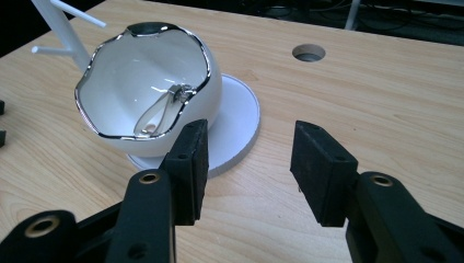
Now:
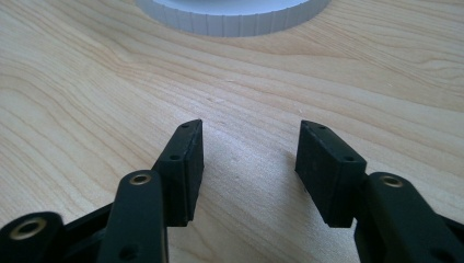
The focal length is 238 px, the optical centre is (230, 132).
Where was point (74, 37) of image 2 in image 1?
[91, 190]
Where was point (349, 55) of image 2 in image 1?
[258, 193]
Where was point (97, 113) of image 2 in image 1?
hidden
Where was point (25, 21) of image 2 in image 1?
[63, 179]
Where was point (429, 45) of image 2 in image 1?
hidden
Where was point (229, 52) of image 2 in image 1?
hidden
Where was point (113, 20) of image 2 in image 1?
[114, 174]
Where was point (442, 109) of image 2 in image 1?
[309, 233]
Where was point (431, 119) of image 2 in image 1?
[301, 243]
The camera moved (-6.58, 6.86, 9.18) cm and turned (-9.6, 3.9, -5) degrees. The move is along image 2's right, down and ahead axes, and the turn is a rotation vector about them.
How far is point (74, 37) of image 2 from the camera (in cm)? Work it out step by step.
Match in image 1: (91, 190)
Lens distortion: small
Without the rotation = (91, 190) rotated by (9.6, -3.9, 5) degrees = (69, 138)
Shift in y = 138 - 37 = 101 px
Pixels from centre = 138 - 132 = 6 px
Depth = (focal length * move down - pixels from centre * move ahead) / shift = (238 * 6.86 - 6 * 9.18) / 101 = (1632.68 - 55.08) / 101 = 1577.6 / 101 = 15.6 cm
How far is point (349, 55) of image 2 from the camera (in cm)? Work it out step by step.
Match in image 1: (258, 193)
Lens distortion: small
Without the rotation = (258, 193) rotated by (9.6, -3.9, 5) degrees = (238, 153)
Shift in x = 238 - 349 = -111 px
Pixels from centre = 238 - 230 = 8 px
Depth = (focal length * move right - pixels from centre * move ahead) / shift = (238 * (-6.58) - 8 * 9.18) / (-111) = (-1566.04 - 73.44) / (-111) = -1639.48 / (-111) = 14.8 cm
